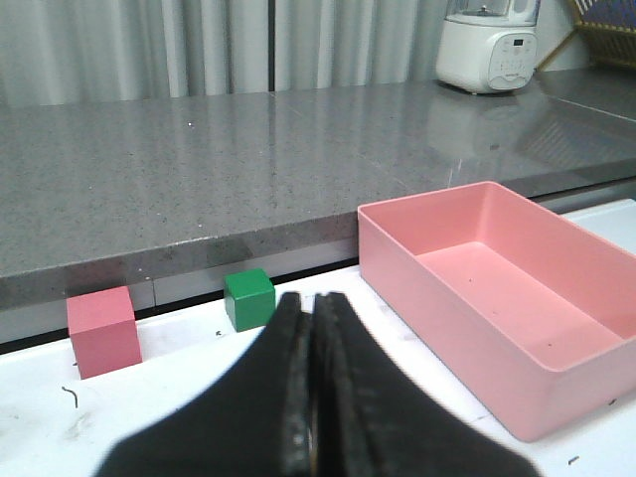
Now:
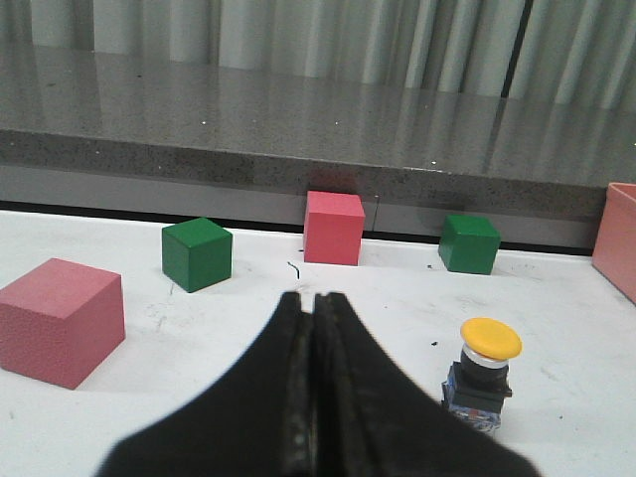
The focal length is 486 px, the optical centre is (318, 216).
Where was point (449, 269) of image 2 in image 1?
[237, 330]
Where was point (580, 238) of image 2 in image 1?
[348, 249]
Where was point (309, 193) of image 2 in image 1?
[68, 301]
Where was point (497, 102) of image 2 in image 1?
[267, 101]
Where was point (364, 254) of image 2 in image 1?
[148, 343]
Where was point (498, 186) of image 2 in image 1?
[265, 235]
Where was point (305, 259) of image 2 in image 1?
[82, 376]
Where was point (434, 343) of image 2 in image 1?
hidden
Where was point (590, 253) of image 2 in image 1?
[358, 262]
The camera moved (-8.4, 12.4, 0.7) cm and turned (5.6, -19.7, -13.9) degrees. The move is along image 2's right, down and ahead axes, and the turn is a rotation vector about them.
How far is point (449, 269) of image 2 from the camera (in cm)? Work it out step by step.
In image 1: (237, 330)
Lens distortion: small
With the camera's turn undone = (237, 330) rotated by (-5.6, 19.7, 13.9) degrees = (373, 377)
Parallax in y = 377 − 269 = 108 px
Pixels from centre = 377 − 216 = 161 px
Depth = (focal length × move down − pixels from centre × move ahead) / parallax = (486 × 12.4 − 161 × 0.7) / 108 = (6026.4 − 112.7) / 108 = 5913.7 / 108 = 54.8 cm
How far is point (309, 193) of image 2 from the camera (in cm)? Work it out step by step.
In image 1: (68, 301)
Lens distortion: small
With the camera's turn undone = (68, 301) rotated by (-5.6, 19.7, 13.9) degrees = (234, 301)
Parallax in y = 301 − 193 = 108 px
Pixels from centre = 301 − 216 = 85 px
Depth = (focal length × move down − pixels from centre × move ahead) / parallax = (486 × 12.4 − 85 × 0.7) / 108 = (6026.4 − 59.5) / 108 = 5966.9 / 108 = 55.2 cm
